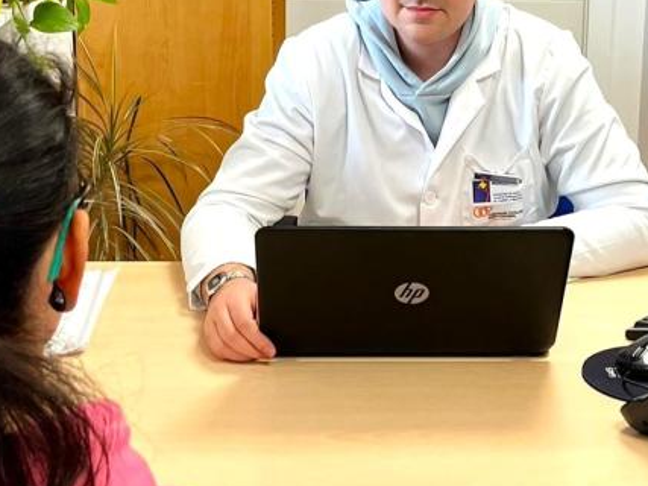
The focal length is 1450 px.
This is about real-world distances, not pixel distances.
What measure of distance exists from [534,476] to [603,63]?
10.7 feet

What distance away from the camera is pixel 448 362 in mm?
1837

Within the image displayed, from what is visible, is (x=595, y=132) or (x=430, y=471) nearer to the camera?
(x=430, y=471)

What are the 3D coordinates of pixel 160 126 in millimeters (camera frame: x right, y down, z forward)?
(-367, -261, 3298)

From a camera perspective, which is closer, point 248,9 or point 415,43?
point 415,43

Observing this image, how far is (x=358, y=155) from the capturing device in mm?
2572

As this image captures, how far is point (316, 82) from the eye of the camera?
255 cm

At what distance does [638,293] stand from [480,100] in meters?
0.58

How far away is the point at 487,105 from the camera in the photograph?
2582mm

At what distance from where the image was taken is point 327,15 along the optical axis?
4.48m

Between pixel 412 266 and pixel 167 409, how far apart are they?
0.33m

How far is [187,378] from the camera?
1790 mm

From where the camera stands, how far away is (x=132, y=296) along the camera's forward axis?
2134 mm

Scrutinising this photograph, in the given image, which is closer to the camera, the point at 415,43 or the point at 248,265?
the point at 248,265

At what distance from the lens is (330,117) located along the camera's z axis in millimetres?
2558

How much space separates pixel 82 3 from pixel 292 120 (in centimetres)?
40

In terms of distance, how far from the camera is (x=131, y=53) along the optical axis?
3262mm

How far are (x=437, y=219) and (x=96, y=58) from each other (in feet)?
3.46

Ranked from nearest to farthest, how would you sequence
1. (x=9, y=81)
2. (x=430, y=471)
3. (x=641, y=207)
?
(x=9, y=81)
(x=430, y=471)
(x=641, y=207)

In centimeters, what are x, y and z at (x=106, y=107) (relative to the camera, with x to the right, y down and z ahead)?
(-48, -30, 325)

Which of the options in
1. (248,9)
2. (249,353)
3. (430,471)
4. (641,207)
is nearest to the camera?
(430,471)

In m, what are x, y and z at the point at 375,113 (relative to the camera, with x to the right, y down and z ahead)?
(0.09, -0.23, 2.56)

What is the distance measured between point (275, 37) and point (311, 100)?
1.23m
